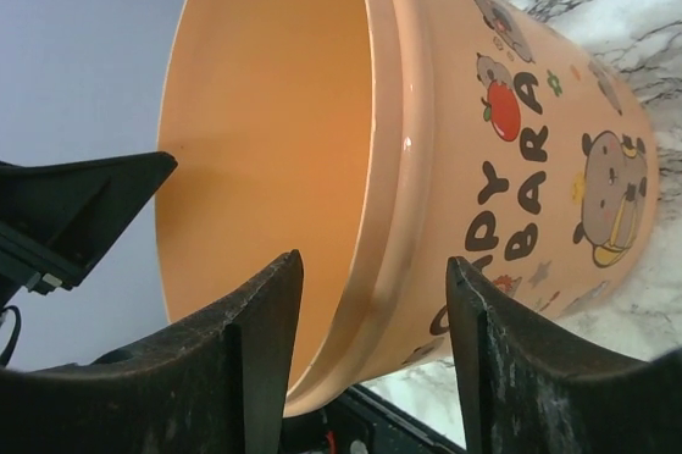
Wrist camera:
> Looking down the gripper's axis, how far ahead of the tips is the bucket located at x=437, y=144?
3.0 cm
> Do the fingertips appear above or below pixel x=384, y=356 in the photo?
above
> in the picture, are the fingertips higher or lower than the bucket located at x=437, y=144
lower
